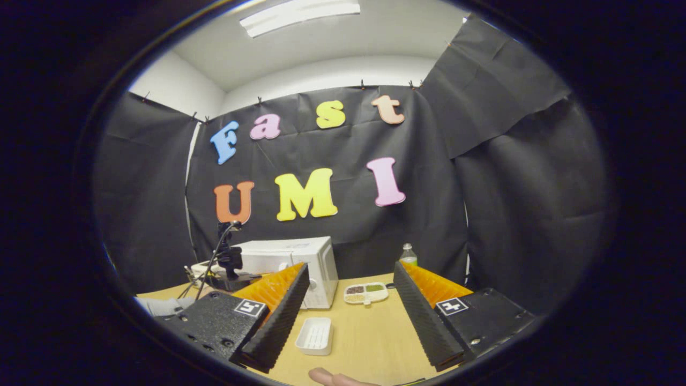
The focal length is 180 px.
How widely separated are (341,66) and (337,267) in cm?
225.1

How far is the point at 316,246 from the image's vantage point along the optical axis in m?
0.564

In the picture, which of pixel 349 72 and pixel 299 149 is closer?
pixel 299 149

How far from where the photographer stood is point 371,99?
3.371ft

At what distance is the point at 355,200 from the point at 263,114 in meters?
0.955

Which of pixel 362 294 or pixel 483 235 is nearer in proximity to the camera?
pixel 362 294

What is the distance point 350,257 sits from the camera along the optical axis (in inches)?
33.03

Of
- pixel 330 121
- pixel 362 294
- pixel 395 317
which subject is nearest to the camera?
pixel 395 317

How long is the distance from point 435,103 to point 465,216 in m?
0.854

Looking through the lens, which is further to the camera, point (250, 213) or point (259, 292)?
point (250, 213)

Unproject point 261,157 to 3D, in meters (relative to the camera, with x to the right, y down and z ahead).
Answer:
(-0.533, -0.274, 0.966)

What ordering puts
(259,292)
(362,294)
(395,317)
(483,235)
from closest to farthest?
(259,292), (395,317), (362,294), (483,235)

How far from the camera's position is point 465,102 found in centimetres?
60.2

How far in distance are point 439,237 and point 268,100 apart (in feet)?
5.203

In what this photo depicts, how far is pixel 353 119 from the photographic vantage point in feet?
3.295

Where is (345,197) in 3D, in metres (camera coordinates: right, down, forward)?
(0.002, 0.006, 0.911)

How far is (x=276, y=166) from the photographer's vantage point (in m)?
0.963

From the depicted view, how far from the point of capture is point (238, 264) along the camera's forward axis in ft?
1.104

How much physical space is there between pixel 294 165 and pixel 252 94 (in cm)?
144.2

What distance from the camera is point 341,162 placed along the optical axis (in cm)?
95.6

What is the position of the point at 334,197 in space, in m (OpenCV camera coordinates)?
(-0.061, 0.006, 0.917)

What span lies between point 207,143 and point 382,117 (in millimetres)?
1285

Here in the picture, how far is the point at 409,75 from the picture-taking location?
1.401 meters
